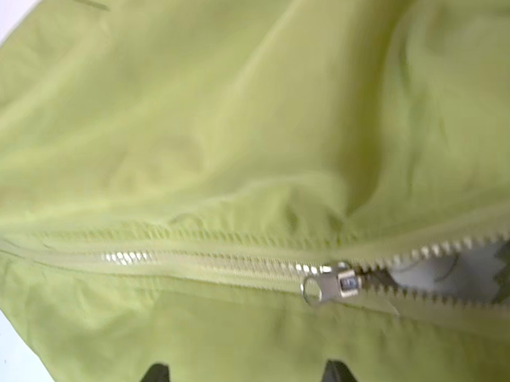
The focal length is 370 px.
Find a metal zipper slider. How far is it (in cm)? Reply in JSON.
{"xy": [337, 282], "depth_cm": 14.2}
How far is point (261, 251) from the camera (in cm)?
15.5
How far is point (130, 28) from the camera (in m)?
0.15
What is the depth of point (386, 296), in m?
0.14
